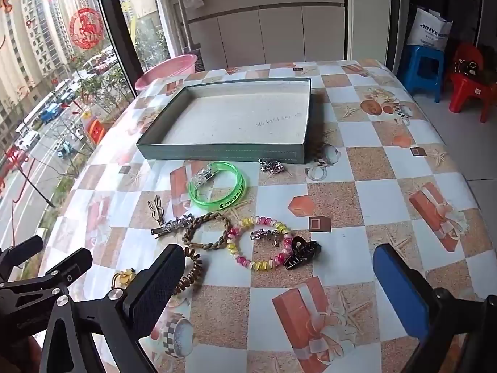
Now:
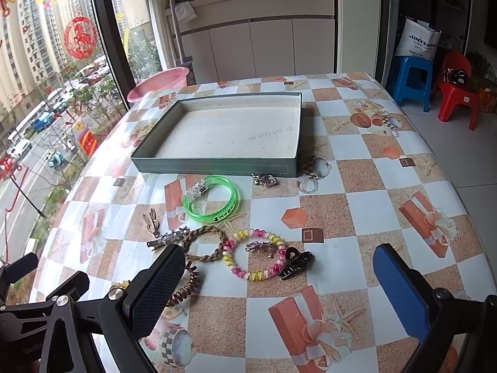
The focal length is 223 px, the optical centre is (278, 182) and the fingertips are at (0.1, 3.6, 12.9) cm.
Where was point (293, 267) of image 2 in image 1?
[299, 258]
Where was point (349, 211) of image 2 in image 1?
[358, 200]
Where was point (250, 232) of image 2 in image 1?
[256, 220]
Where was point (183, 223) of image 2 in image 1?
[187, 210]
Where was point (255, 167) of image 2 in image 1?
[262, 153]
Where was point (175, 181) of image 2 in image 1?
[181, 167]
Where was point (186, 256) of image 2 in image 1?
[189, 245]
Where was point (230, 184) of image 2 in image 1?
[237, 171]
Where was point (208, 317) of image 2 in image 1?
[211, 307]
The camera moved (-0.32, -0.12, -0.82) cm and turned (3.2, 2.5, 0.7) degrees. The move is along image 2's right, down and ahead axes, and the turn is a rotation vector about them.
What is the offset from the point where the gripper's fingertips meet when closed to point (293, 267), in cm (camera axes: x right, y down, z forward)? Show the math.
Match in image 1: (299, 258)
Lens distortion: small
With the camera's turn undone = (299, 258) rotated by (-3.2, -2.5, -0.7) degrees = (291, 272)
Shift in y = 272 − 267 = 5 px, too small to triangulate
Depth by eye ≈ 22.5 cm
Right of the camera ≈ 1.6 cm
Down from the camera ≈ 9.1 cm
From the fingertips = (right, down, depth) − fingertips = (1.6, 9.1, 22.5) − (0.1, 3.6, 12.9) = (1.5, 5.5, 9.6) cm
Between the fingers? no
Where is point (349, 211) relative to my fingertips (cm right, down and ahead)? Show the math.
Match in image 1: (358, 200)
Lens distortion: small
With the camera's turn undone = (358, 200) rotated by (-3.2, -2.5, -0.7) degrees = (348, 211)
Shift in x = 348 − 349 = -1 px, too small to triangulate
Depth by eye ≈ 27.4 cm
Right of the camera ≈ 9.1 cm
Down from the camera ≈ 3.7 cm
From the fingertips = (right, down, depth) − fingertips = (9.1, 3.7, 27.4) − (0.1, 3.6, 12.9) = (9.0, 0.1, 14.5) cm
Between the fingers? no
